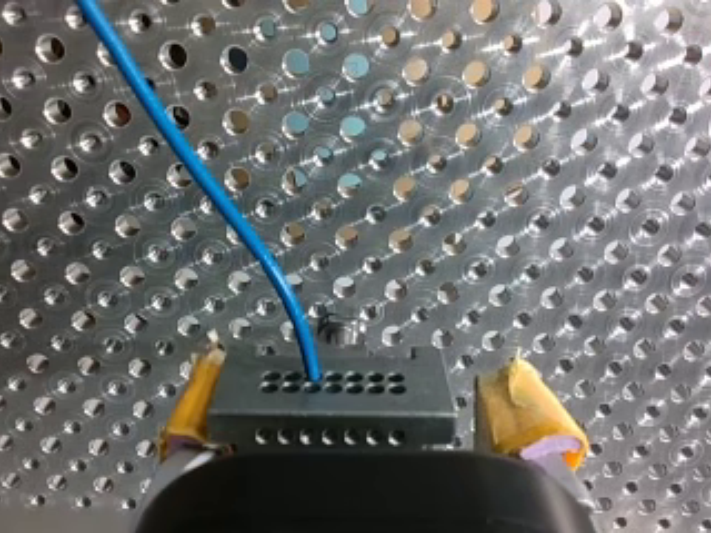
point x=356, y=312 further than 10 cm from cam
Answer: Yes.
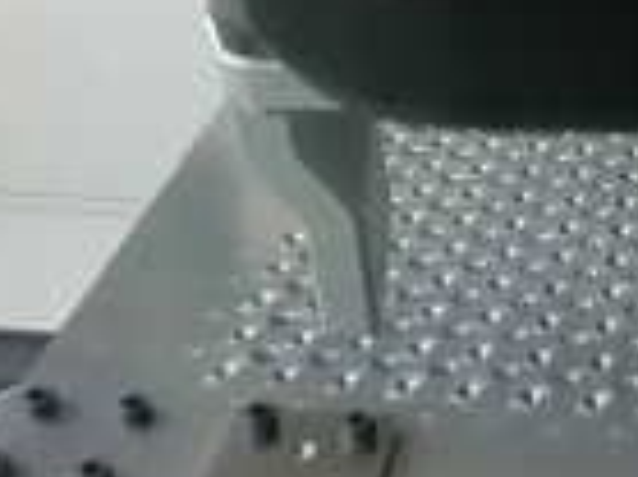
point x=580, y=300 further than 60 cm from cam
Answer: No.
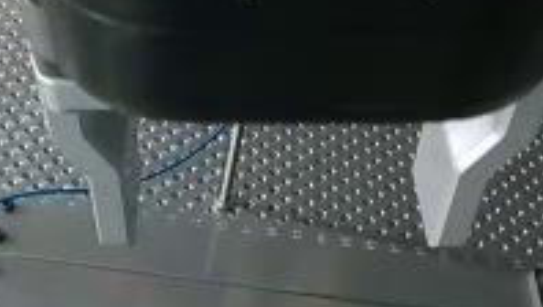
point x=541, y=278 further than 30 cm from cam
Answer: Yes.
